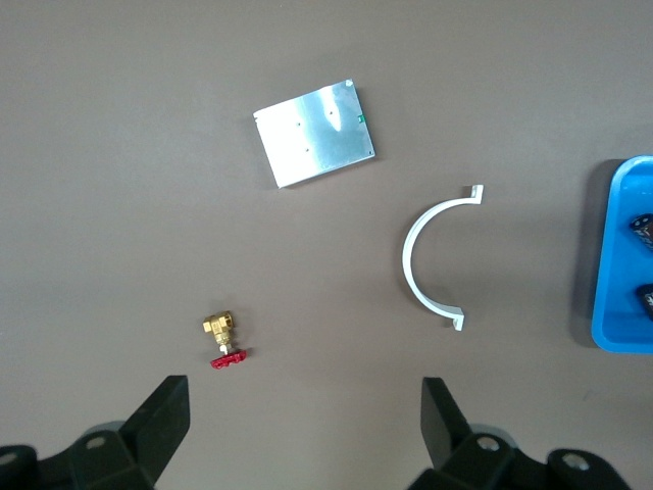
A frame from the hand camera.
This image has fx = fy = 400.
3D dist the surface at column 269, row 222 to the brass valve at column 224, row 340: 18.1 centimeters
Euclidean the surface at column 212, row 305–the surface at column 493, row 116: 46.9 centimeters
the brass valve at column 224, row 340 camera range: 56.5 centimeters
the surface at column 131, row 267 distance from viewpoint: 57.3 centimeters
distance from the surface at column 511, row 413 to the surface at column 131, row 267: 60.5 centimeters
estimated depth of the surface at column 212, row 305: 57.9 centimeters
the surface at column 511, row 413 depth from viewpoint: 59.1 centimeters
